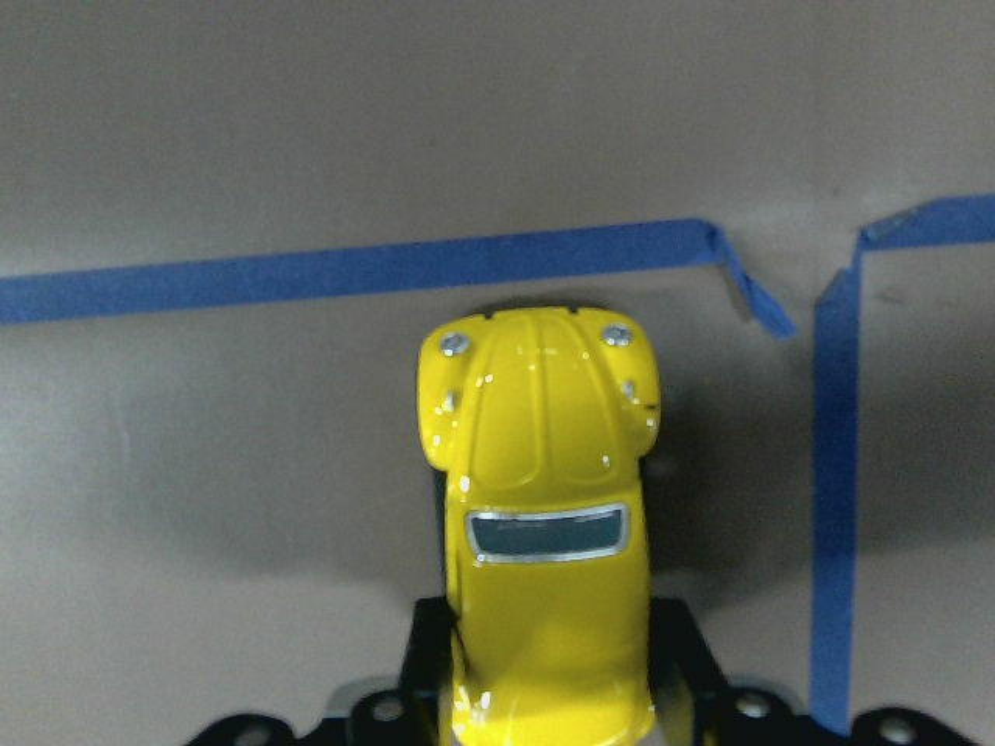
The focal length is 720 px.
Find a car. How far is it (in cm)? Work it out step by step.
Location: (538, 465)
Edges: (443, 526), (645, 526)
Apparent size = 645 − 443 = 202 px
Real size ≈ 3.8 cm
Distance from the camera = focal length × real size / apparent size = 720 × 3.8 / 202 = 13.5 cm
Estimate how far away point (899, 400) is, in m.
0.163
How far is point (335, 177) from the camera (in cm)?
15.1
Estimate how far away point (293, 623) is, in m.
0.174
